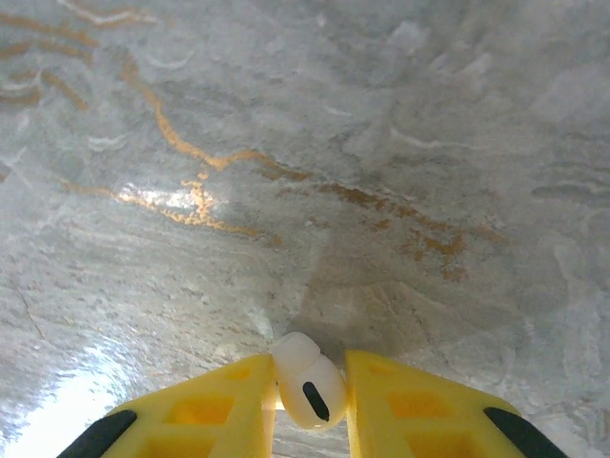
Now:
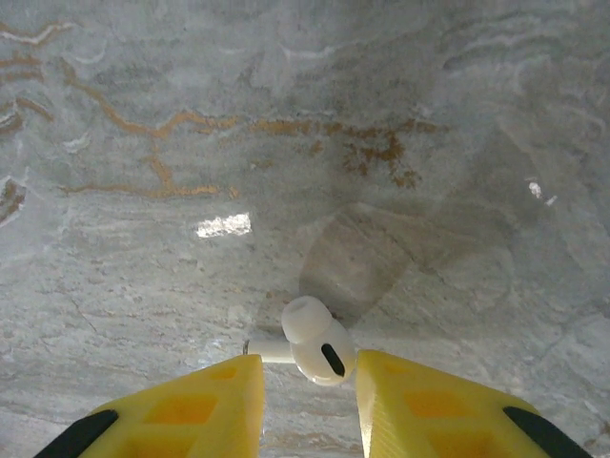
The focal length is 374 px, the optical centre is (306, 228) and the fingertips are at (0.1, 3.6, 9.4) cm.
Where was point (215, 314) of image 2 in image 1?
[201, 347]
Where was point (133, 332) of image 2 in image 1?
[91, 345]
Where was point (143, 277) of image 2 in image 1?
[129, 295]
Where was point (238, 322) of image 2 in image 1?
[224, 358]
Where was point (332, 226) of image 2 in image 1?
[364, 296]
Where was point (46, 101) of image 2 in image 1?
[84, 87]
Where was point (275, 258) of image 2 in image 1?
[293, 310]
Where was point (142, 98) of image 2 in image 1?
[211, 123]
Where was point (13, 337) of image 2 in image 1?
out of view
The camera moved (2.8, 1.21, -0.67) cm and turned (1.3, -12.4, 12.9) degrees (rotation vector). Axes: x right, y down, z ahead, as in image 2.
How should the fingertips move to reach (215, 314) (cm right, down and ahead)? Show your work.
Match in image 1: (201, 347)
Lens distortion: small
Without the rotation = (201, 347) rotated by (-1.3, 12.4, -12.9) degrees = (313, 364)
Parallax in x = 313 - 215 = 98 px
Pixels from centre = 313 - 306 = 7 px
Depth = (focal length * move right - pixels from centre * move ahead) / parallax = (374 * 2.8 - 7 * (-0.67)) / 98 = (1047.2 - (-4.69)) / 98 = 1051.89 / 98 = 10.7 cm
Right of the camera = (x - centre x) * depth / focal length = (215 - 306) * 10.7 / 374 = -2.6 cm
Down from the camera = (y - centre y) * depth / focal length = (314 - 228) * 10.7 / 374 = 2.5 cm
Offset = (right, down, depth) - fingertips = (-2.6, 2.5, 10.7) - (0.1, 3.6, 9.4) = (-2.7, -1.1, 1.3) cm
Is that point where the fingertips would close? no
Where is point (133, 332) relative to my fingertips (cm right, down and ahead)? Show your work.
Match in image 1: (91, 345)
Lens distortion: small
Without the rotation = (91, 345) rotated by (-1.3, 12.4, -12.9) degrees = (215, 377)
Parallax in x = 215 - 133 = 82 px
Pixels from centre = 215 - 306 = -91 px
Depth = (focal length * move right - pixels from centre * move ahead) / parallax = (374 * 2.8 - (-91) * (-0.67)) / 82 = (1047.2 - 60.97) / 82 = 986.23 / 82 = 12.0 cm
Right of the camera = (x - centre x) * depth / focal length = (133 - 306) * 12.0 / 374 = -5.6 cm
Down from the camera = (y - centre y) * depth / focal length = (332 - 228) * 12.0 / 374 = 3.3 cm
Offset = (right, down, depth) - fingertips = (-5.6, 3.3, 12.0) - (0.1, 3.6, 9.4) = (-5.7, -0.3, 2.6) cm
Is that point where the fingertips would close? no
